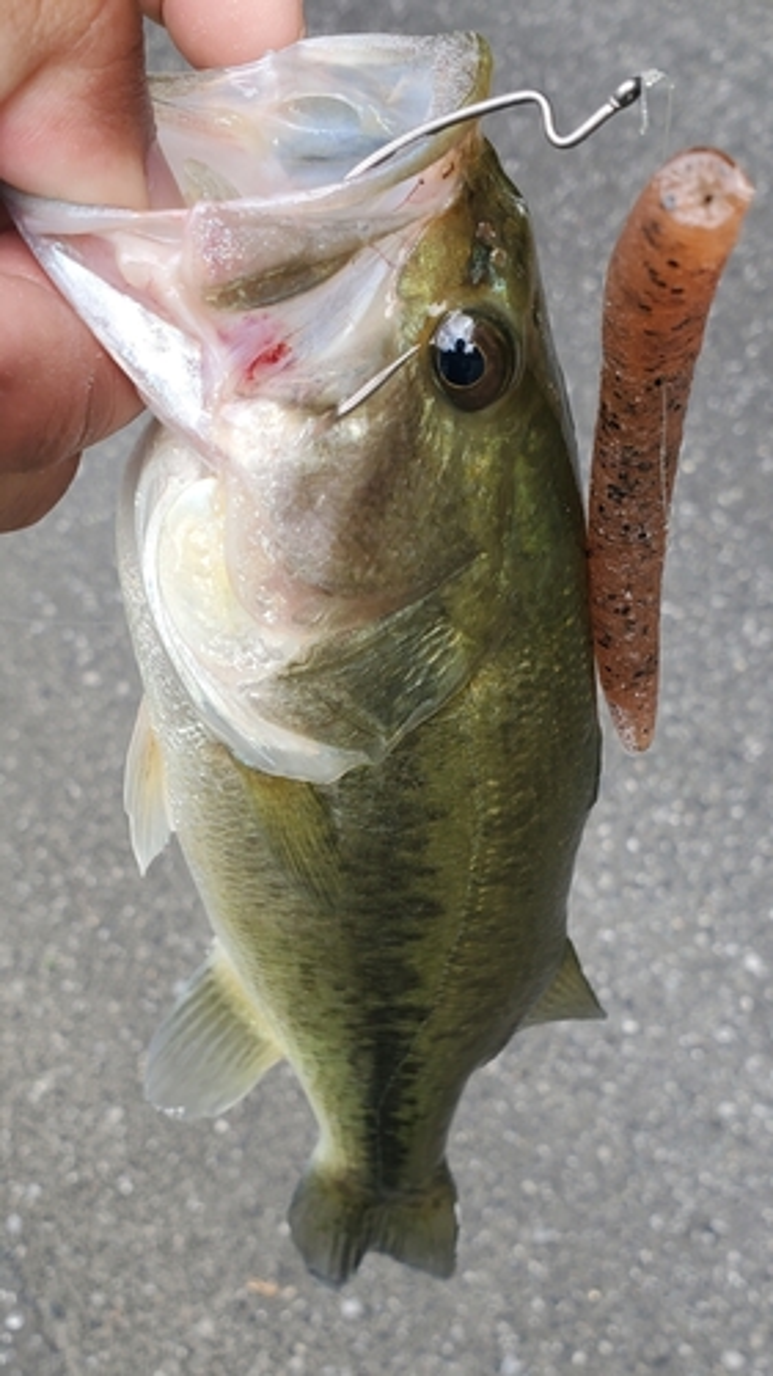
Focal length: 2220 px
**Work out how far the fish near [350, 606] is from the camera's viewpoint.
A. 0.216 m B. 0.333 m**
B

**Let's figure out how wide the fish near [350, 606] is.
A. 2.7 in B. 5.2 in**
A

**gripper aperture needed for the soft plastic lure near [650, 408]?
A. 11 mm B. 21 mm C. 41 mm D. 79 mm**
A

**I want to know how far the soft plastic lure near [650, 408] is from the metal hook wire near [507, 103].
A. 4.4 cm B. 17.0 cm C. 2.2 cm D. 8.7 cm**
A

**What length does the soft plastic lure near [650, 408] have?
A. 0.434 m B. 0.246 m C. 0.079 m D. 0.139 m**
C

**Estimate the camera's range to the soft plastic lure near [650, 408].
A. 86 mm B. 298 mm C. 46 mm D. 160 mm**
B

